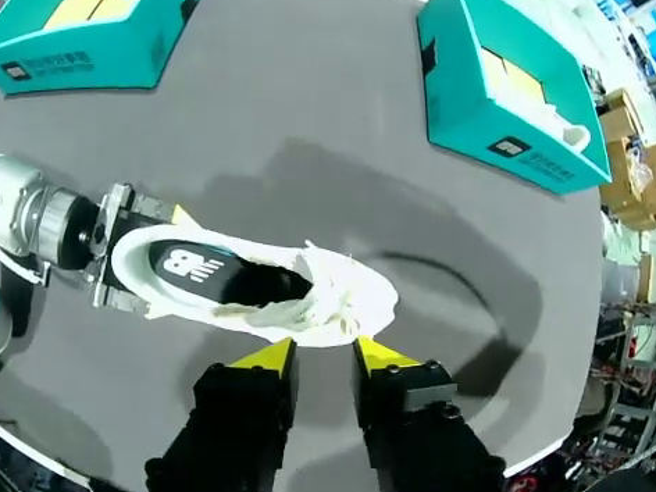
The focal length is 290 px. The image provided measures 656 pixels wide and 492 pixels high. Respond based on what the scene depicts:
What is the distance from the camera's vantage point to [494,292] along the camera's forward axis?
0.414 metres

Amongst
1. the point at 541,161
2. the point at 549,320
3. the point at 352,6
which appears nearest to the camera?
the point at 541,161

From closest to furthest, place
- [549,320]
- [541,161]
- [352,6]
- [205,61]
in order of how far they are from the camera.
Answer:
1. [205,61]
2. [541,161]
3. [352,6]
4. [549,320]

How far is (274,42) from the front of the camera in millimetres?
357

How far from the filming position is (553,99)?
469mm

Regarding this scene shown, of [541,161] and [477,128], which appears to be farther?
[541,161]

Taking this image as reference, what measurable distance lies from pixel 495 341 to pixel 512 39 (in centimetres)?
58.3

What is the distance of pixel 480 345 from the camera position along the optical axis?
1.318 ft

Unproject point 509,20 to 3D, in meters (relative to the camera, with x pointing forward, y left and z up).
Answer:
(0.357, -0.353, 0.425)

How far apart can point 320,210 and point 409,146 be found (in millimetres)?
164

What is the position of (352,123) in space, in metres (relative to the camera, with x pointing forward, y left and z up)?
(0.374, -0.034, 0.166)

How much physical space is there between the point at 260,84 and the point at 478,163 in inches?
14.04

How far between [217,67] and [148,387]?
0.433 meters

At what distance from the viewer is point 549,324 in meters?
0.452

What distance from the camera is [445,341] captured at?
0.386 metres

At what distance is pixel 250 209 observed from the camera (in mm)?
335

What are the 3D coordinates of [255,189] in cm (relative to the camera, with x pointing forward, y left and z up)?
(33.7, 8.6, 6.6)

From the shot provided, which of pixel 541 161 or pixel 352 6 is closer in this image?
pixel 541 161

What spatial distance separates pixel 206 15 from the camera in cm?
33.3

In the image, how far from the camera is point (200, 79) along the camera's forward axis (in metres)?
0.327

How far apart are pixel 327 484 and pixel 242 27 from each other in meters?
0.698

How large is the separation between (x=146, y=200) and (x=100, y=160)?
0.429ft

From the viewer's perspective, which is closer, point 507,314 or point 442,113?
point 442,113
